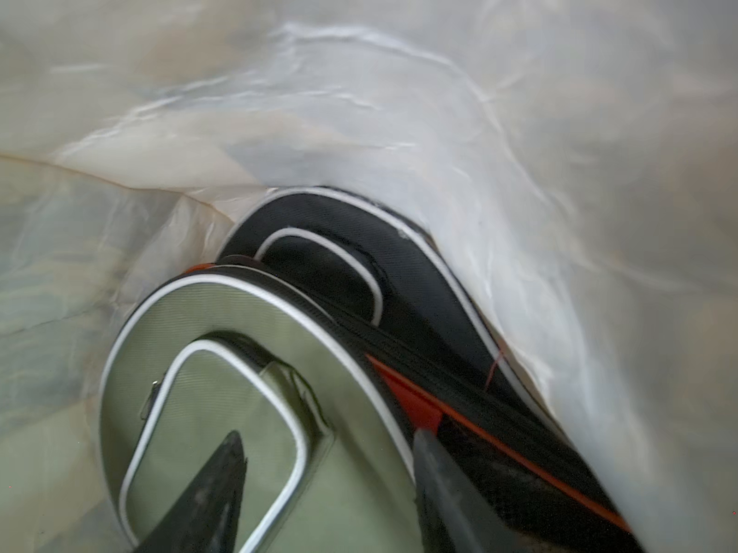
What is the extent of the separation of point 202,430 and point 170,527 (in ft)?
0.318

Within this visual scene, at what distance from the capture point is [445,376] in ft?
0.518

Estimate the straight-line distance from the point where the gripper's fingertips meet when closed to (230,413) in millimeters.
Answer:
75

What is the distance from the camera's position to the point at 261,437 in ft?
0.444

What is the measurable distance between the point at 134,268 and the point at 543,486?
234mm

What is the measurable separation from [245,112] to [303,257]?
10.2 cm

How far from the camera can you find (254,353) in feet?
0.449

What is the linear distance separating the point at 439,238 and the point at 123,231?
16.9 centimetres

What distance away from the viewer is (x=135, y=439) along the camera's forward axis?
165 mm

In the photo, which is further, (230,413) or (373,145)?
(230,413)

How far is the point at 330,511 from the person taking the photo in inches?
5.33

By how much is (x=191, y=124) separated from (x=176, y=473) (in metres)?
0.163

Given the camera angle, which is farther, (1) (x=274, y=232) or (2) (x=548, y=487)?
(1) (x=274, y=232)

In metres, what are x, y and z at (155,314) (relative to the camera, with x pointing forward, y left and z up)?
(0.152, 0.114, -0.019)

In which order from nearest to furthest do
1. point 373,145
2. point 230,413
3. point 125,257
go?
point 373,145, point 230,413, point 125,257

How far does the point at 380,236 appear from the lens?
17.7 centimetres

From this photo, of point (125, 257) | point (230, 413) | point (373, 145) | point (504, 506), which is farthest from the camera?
point (125, 257)

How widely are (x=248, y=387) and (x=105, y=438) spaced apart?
120mm

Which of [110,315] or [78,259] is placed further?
[110,315]

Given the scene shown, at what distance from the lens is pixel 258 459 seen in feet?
0.449

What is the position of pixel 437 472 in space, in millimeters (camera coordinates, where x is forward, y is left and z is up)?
(72, -15, -41)

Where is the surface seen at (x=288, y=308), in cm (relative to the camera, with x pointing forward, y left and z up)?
(13.1, 3.6, -1.3)

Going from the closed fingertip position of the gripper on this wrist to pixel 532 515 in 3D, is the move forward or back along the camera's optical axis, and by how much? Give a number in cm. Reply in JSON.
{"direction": "back", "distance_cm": 2.5}

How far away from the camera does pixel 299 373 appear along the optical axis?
0.135 meters

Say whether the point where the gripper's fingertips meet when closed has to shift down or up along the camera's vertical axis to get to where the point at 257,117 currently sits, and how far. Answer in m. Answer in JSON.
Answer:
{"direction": "up", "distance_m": 0.099}

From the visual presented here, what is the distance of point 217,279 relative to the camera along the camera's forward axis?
139mm

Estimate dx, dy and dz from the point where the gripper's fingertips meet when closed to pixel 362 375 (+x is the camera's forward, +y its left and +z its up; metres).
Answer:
(0.030, -0.003, 0.013)
